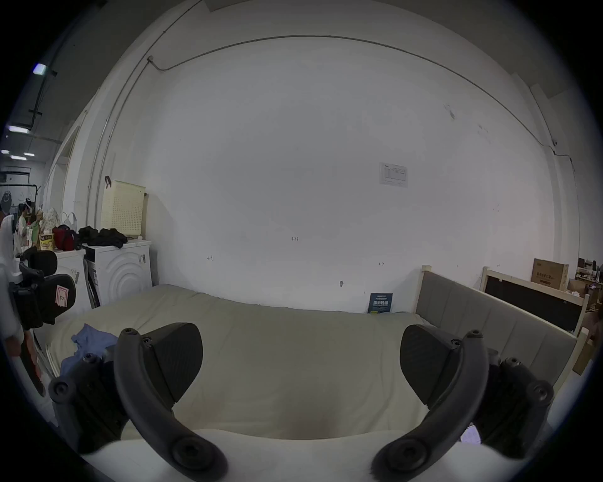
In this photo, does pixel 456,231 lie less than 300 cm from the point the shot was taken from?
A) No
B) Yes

B

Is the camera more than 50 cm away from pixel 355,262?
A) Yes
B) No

A

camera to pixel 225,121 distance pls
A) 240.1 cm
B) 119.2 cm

B

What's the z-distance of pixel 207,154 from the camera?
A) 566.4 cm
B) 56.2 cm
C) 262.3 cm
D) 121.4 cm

D

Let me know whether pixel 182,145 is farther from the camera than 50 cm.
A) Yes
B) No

A

